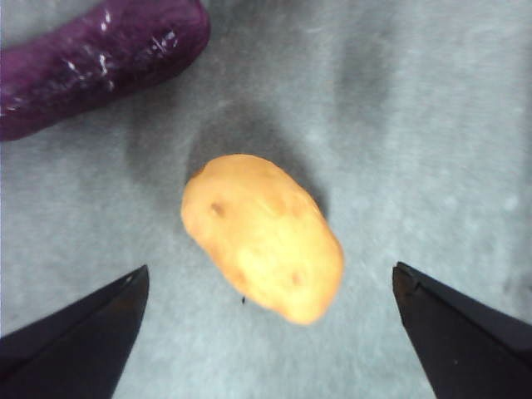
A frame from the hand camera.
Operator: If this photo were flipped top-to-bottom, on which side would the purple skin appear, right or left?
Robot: left
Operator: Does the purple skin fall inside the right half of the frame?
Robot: no
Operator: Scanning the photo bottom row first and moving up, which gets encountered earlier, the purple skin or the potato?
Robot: the potato
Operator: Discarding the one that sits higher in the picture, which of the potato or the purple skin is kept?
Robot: the potato
